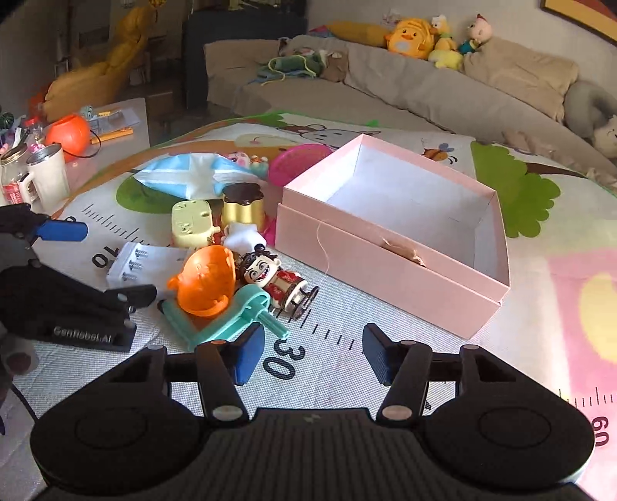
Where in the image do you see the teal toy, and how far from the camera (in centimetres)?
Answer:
<239, 312>, 18.6 centimeters
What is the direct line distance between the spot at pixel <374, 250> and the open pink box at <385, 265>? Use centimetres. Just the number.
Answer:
1.5
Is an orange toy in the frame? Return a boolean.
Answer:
true
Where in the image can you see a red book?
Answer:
not found
